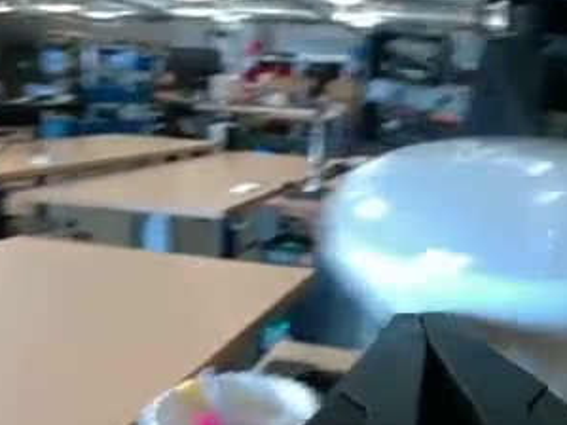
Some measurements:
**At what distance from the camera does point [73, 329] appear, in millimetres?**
Roughly 955 millimetres.

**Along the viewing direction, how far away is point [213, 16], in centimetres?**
558.9 centimetres.

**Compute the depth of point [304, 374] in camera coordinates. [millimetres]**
Estimated at 710 millimetres.

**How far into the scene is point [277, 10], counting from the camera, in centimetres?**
Close to 553.3 centimetres.

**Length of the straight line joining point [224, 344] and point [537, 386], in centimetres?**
It comes to 85.0 centimetres.

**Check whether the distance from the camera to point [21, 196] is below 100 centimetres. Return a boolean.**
false

